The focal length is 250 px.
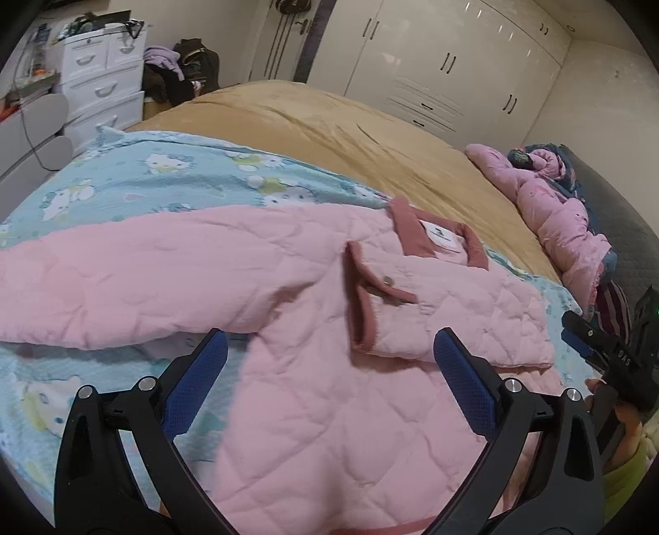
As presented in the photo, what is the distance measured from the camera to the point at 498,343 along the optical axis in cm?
27.3

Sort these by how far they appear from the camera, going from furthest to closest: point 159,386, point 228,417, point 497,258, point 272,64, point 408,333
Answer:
point 272,64
point 497,258
point 408,333
point 228,417
point 159,386

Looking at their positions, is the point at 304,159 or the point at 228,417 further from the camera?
the point at 304,159

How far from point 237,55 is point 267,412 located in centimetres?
337.3

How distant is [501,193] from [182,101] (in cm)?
197.6

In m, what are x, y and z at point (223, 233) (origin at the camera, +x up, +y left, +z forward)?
(0.033, 0.119, 0.267)

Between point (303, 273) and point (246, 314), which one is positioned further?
point (303, 273)

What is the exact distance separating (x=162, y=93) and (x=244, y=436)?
5.275 feet

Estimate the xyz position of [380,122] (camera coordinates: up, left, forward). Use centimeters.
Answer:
(72.7, -26.6, 115.3)

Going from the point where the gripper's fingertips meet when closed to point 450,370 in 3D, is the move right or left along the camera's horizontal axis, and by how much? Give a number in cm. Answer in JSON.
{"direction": "right", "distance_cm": 5.2}

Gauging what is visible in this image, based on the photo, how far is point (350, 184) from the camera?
506 mm

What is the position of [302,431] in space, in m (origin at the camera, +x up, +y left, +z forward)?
(-0.131, 0.021, 0.164)

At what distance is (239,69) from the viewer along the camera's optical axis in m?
2.34

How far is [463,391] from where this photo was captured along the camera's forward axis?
79mm

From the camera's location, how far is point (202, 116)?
553 mm

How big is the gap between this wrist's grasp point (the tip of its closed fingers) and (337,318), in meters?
0.13

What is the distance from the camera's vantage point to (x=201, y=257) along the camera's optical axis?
225 millimetres

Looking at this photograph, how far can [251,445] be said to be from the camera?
5.61 inches

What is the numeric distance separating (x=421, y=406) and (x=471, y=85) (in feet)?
9.11

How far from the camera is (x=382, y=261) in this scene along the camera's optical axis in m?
0.30

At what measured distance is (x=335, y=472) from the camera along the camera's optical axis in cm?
14.6

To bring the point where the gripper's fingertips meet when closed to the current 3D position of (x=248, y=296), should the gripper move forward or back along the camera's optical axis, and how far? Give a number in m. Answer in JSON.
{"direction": "forward", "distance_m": 0.079}

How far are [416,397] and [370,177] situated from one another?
47.9 centimetres

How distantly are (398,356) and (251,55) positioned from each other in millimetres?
3495

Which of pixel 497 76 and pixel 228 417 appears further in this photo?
pixel 497 76

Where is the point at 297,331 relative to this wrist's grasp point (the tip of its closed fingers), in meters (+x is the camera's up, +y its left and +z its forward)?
(-0.029, 0.029, 0.096)

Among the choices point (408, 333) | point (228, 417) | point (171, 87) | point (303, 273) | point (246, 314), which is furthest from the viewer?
point (171, 87)
